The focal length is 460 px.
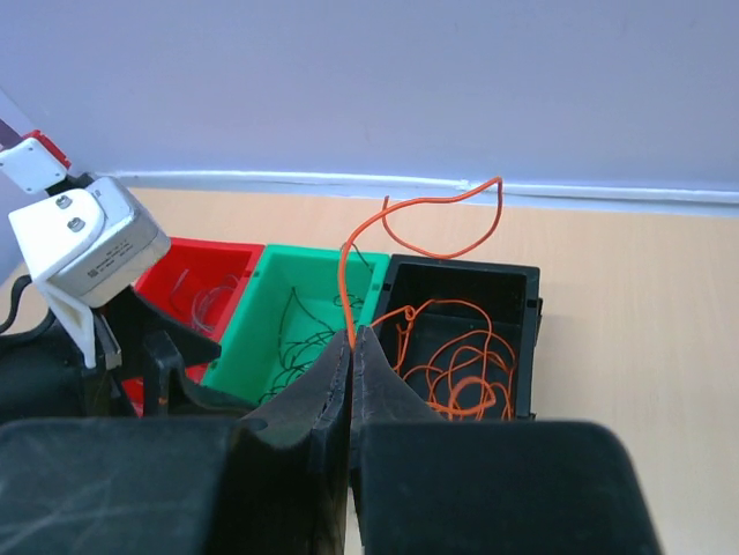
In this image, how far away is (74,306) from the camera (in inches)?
7.37

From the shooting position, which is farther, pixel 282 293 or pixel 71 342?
pixel 282 293

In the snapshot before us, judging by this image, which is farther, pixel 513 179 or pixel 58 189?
pixel 513 179

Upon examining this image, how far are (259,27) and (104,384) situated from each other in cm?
38.1

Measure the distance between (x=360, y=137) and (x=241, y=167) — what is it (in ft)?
0.630

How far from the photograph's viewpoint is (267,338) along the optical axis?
0.418m

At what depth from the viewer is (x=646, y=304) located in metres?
0.394

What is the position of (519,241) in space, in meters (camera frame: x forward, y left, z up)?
(0.463, -0.150, 0.040)

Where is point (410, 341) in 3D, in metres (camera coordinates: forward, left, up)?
(0.415, -0.035, -0.055)

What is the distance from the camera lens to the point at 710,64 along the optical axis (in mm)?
366

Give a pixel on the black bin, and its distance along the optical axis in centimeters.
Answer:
(525, 282), 34.4 centimeters

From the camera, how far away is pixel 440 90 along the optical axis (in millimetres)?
451

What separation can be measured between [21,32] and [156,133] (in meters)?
0.172

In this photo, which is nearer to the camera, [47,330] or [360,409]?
[360,409]

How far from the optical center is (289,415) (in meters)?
0.080

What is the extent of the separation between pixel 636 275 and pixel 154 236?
400 millimetres

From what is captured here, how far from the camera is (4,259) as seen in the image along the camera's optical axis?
25.01 inches

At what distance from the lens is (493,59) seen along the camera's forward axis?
16.16 inches
